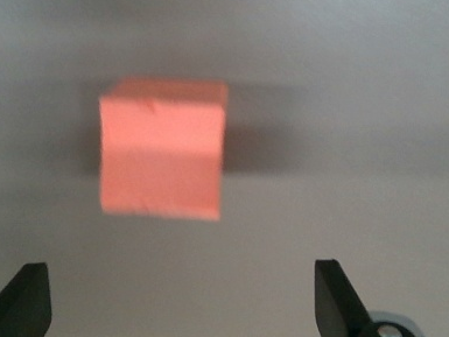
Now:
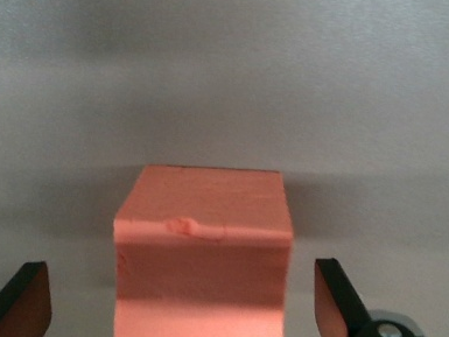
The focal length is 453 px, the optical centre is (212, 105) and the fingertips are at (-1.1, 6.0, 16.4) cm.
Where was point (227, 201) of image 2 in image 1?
[182, 91]
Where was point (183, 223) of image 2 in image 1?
[148, 100]
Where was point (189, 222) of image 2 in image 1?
[152, 99]
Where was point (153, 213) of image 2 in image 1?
[127, 94]
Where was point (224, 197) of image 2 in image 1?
[180, 89]
